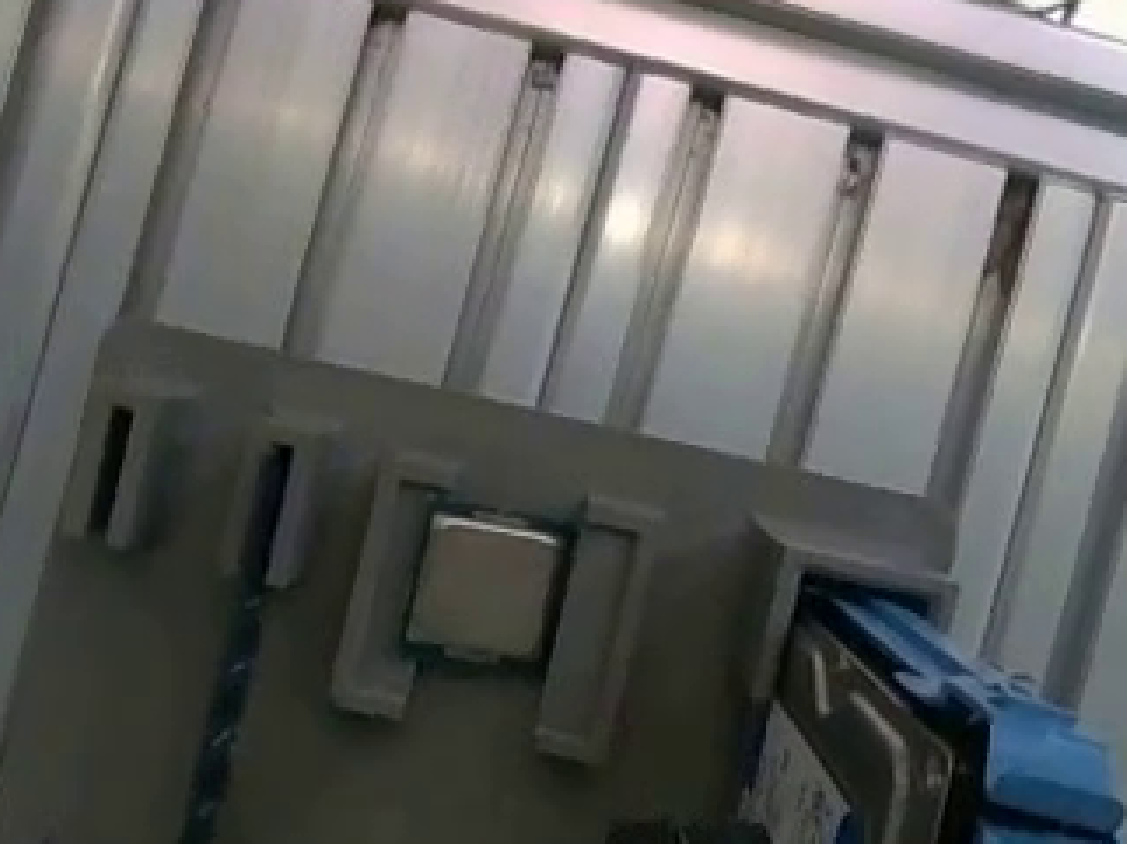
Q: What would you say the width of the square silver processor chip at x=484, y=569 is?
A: around 0.031 m
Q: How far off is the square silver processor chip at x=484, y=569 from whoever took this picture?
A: around 0.316 m
